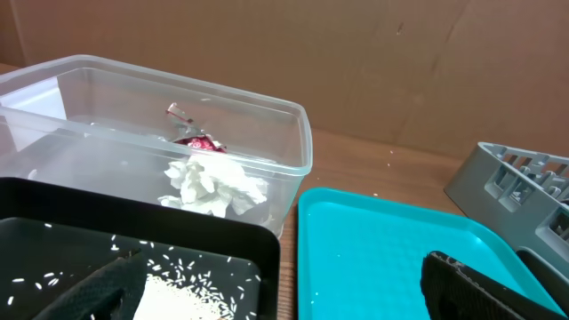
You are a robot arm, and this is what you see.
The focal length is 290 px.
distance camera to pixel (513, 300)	63 millimeters.
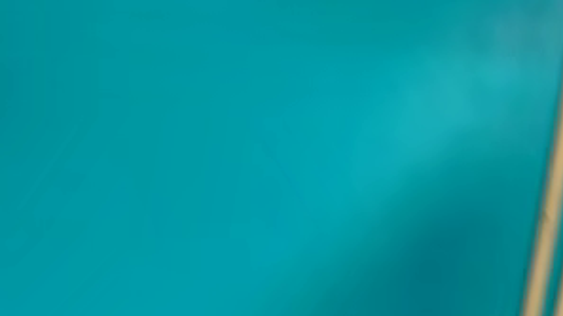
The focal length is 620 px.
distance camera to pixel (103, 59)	274 millimeters.
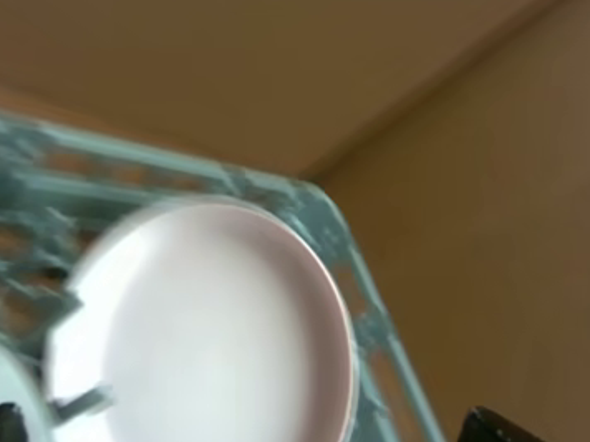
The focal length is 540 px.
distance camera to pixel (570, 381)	567 millimeters.
